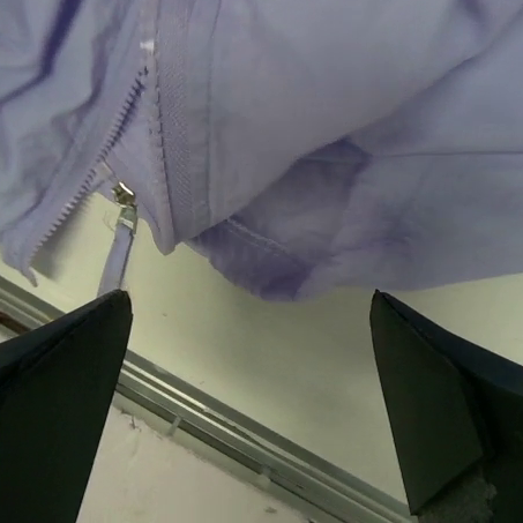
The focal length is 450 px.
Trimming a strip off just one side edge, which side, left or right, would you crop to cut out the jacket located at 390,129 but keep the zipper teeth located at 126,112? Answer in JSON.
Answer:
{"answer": "right"}
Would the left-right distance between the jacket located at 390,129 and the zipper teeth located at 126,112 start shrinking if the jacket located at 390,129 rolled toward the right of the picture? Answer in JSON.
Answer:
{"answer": "no"}
